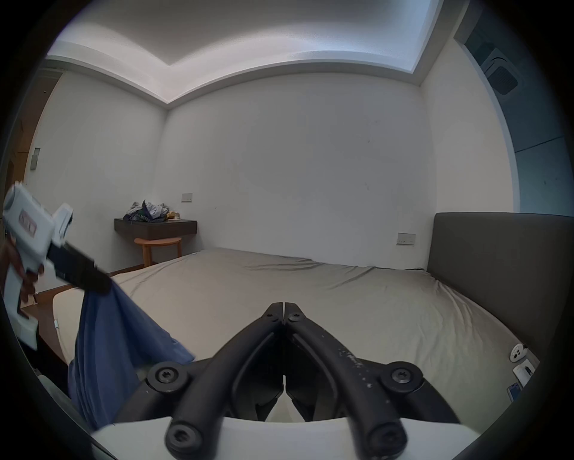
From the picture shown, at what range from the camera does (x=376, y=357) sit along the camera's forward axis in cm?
36.1

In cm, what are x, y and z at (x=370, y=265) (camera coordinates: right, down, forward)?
(68.8, 29.0, 127.7)

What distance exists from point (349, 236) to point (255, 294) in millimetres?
885

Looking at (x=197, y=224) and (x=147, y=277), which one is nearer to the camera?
(x=147, y=277)

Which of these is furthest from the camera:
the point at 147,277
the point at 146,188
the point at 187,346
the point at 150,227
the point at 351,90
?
the point at 146,188

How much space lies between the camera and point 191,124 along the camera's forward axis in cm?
158.1

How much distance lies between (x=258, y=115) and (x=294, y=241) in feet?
4.084

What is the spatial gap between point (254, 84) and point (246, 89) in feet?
0.343

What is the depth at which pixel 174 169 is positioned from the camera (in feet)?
5.508

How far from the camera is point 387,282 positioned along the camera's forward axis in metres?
0.930

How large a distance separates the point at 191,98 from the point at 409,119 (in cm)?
251.9

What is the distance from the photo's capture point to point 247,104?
140.2cm

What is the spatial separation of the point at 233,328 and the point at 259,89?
2000 mm

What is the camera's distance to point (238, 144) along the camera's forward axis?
4.778ft

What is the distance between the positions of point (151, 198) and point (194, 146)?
97.3 centimetres

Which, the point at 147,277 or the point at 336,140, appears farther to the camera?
the point at 336,140

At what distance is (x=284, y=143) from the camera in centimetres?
135.6

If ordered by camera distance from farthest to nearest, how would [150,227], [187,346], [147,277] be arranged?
[150,227], [147,277], [187,346]

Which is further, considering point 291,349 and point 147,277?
point 147,277

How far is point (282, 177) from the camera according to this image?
4.549 feet

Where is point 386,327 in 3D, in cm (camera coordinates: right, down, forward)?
(36.9, 36.2, 49.7)

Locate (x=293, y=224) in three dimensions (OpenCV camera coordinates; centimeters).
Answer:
(5.3, -4.8, 139.9)

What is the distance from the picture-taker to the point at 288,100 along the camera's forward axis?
130.8cm
